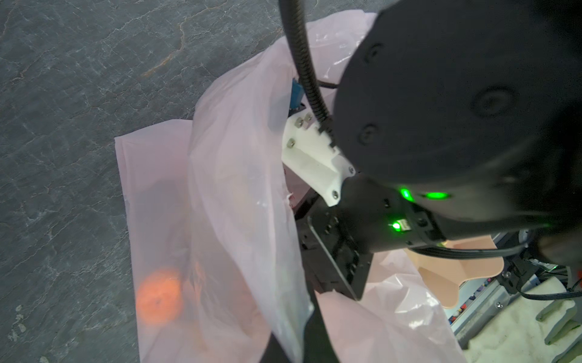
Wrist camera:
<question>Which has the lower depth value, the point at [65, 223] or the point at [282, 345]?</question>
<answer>point at [282, 345]</answer>
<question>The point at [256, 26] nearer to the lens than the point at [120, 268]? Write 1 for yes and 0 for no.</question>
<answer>0</answer>
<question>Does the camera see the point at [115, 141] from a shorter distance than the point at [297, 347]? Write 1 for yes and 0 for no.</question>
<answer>0</answer>
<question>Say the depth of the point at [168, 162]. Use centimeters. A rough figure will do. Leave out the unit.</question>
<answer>30</answer>
